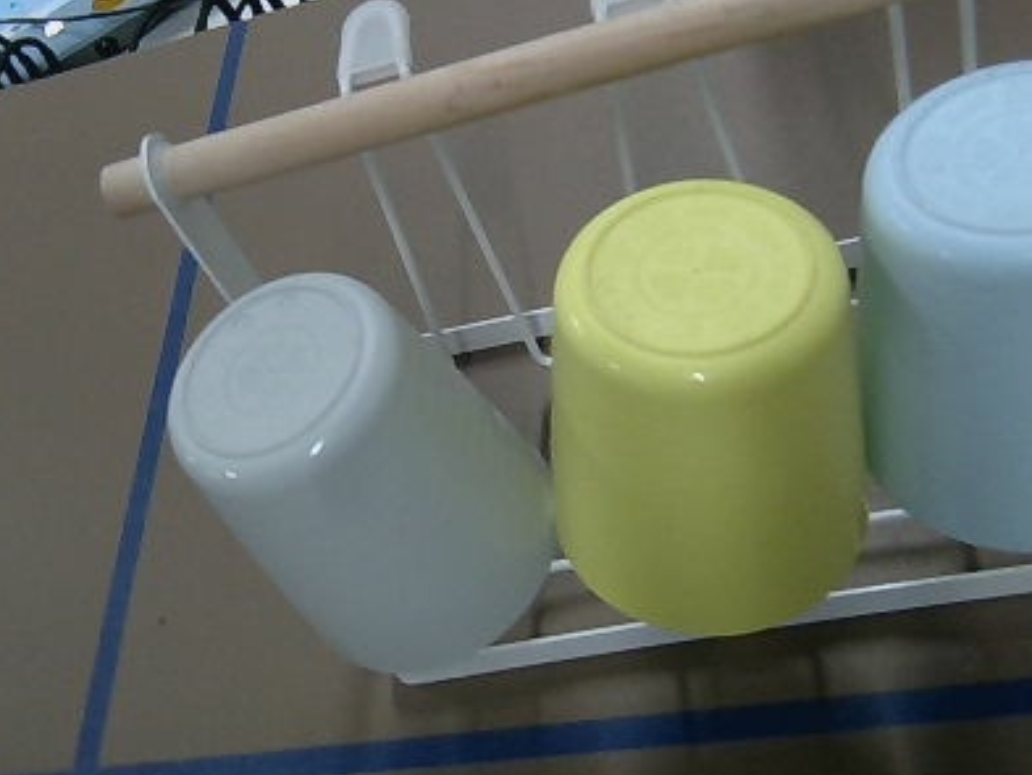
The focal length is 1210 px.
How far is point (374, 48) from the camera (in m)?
0.32
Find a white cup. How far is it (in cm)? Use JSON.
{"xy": [387, 495], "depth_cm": 25.6}
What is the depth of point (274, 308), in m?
0.27
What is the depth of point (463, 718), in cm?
37.6
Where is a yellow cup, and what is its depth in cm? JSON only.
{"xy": [707, 413], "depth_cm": 23.5}
